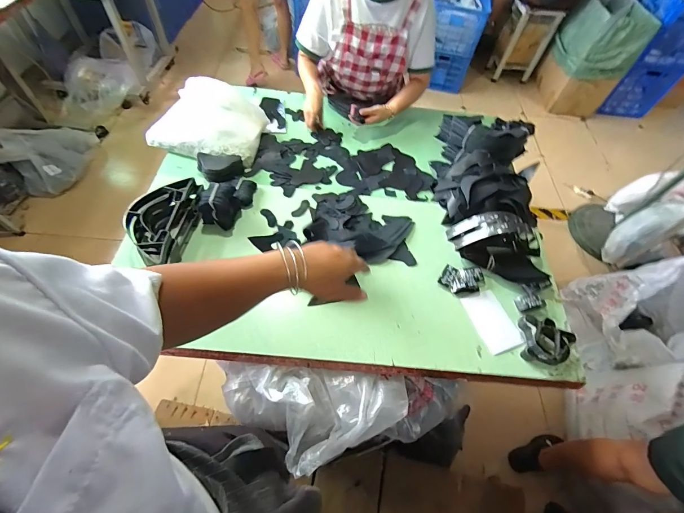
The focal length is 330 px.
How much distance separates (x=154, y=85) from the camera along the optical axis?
2.092 m

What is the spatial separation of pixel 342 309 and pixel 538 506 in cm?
122.6

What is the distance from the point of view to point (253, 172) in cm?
105.2

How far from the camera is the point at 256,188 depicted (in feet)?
3.300

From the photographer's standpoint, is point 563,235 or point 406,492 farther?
point 563,235

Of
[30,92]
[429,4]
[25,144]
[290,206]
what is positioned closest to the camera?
[290,206]

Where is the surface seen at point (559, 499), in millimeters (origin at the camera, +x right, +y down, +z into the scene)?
(832, 931, 1264)

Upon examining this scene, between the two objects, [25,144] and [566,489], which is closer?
[566,489]

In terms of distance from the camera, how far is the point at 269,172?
105.8 centimetres

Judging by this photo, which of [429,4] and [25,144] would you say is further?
[25,144]

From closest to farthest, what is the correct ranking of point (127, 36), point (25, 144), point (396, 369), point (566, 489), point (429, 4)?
point (396, 369), point (429, 4), point (566, 489), point (25, 144), point (127, 36)

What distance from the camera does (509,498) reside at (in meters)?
1.125

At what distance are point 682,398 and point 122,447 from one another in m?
1.566

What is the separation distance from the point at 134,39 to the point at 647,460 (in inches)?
121.36

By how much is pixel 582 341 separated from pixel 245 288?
66.53 inches

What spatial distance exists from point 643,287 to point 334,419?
4.123ft

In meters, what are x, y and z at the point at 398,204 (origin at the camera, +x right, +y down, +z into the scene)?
(0.180, -0.166, 1.047)

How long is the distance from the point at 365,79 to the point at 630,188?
67.25 inches

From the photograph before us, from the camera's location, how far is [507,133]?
3.339ft

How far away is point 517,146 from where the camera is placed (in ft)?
3.572

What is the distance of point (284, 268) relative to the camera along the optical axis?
41.3cm

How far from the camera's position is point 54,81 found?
1.841 m

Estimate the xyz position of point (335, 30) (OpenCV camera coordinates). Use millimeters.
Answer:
(-24, -778, 1136)
